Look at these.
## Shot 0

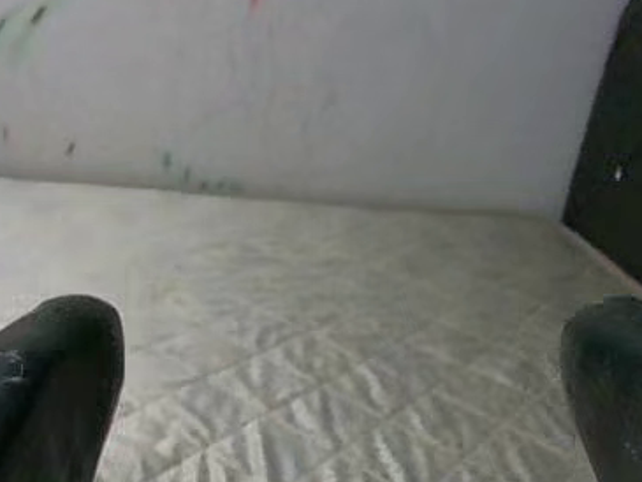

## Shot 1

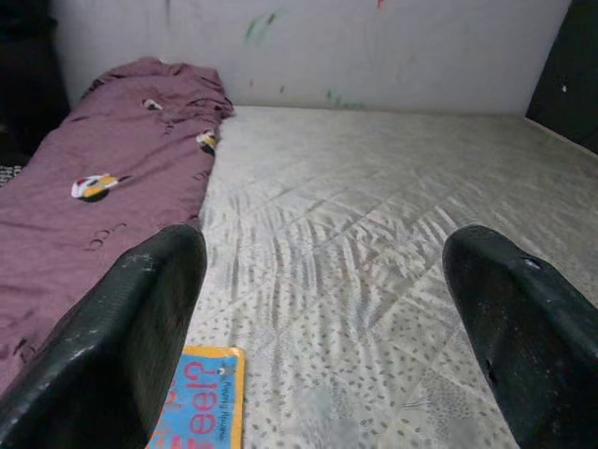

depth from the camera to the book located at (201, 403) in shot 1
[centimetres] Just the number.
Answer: 44
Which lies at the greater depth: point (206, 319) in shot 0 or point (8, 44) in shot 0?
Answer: point (8, 44) in shot 0
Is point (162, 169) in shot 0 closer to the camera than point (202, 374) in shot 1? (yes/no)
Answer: no
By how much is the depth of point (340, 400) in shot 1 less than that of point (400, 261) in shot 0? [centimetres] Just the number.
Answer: 75
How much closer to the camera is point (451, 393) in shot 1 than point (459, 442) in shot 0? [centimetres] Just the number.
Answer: 29
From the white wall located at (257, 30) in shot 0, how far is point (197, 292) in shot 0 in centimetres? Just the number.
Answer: 56
